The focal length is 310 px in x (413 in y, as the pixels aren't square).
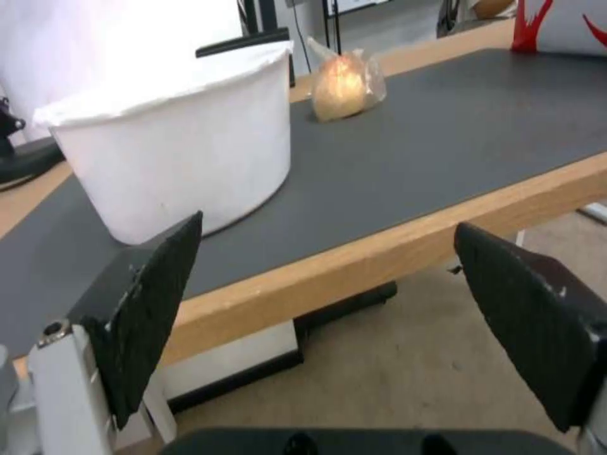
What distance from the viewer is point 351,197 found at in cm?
28.0

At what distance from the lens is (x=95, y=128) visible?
21.3 cm

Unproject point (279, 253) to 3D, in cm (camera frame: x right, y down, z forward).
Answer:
(-1.8, 1.5, 24.3)

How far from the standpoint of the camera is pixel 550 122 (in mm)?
317

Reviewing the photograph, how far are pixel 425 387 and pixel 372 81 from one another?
2.817ft

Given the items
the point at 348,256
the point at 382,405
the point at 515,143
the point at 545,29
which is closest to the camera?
the point at 348,256

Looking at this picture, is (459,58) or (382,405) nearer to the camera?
(459,58)

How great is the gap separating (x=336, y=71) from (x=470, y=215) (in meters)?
0.260

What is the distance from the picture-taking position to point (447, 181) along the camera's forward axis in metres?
0.273

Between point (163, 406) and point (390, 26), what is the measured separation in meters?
2.992

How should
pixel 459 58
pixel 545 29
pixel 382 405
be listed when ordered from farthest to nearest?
pixel 382 405 → pixel 459 58 → pixel 545 29

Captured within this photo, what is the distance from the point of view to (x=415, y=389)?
1.019 meters

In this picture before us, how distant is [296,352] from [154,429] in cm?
52.7

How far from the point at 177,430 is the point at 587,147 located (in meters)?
1.193

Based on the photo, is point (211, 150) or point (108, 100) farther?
point (108, 100)

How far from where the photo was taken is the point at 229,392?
112.6 cm

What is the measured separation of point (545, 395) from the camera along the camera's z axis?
0.081 meters

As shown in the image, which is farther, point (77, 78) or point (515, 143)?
point (77, 78)

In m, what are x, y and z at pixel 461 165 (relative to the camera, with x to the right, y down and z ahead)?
(0.148, -0.044, 0.287)

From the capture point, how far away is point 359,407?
1004mm

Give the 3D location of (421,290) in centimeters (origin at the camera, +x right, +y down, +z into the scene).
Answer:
(51.2, 20.1, 132.8)

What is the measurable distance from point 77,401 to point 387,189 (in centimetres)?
25.5

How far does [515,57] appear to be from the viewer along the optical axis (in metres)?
0.529
